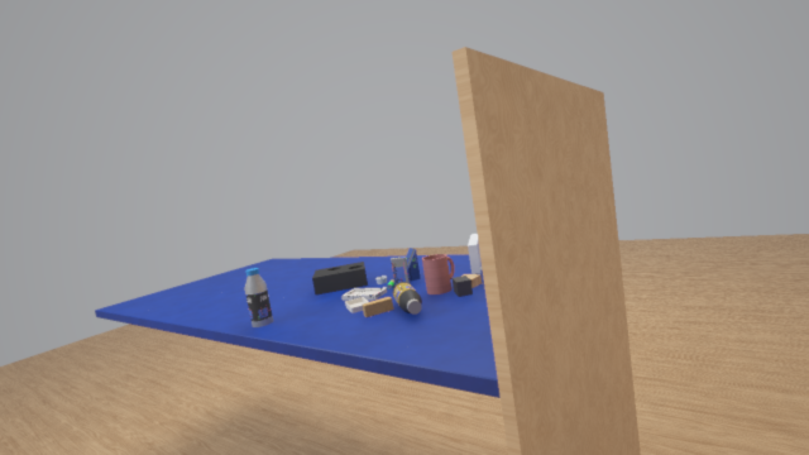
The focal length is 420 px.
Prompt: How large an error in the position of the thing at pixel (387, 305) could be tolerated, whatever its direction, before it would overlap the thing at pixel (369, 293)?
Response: About 4.2 in

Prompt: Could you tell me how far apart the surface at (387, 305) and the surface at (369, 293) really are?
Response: About 7.1 in

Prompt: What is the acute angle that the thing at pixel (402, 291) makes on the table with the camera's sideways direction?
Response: About 79 degrees

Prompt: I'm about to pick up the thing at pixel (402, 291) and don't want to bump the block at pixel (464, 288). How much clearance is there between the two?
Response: About 3.9 in

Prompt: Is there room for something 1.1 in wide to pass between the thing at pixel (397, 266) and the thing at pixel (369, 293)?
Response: Yes

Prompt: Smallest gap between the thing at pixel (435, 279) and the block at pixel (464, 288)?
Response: About 0.6 in

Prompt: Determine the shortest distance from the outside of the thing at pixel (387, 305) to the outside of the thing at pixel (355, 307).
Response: About 1.7 in

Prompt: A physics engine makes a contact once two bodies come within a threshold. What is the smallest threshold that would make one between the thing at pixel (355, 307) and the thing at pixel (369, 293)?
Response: About 0.7 in

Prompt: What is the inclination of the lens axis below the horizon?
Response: About 6 degrees

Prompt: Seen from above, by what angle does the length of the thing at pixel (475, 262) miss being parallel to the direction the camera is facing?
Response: About 13 degrees

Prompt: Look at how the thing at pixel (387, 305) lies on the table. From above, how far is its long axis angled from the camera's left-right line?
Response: About 24 degrees

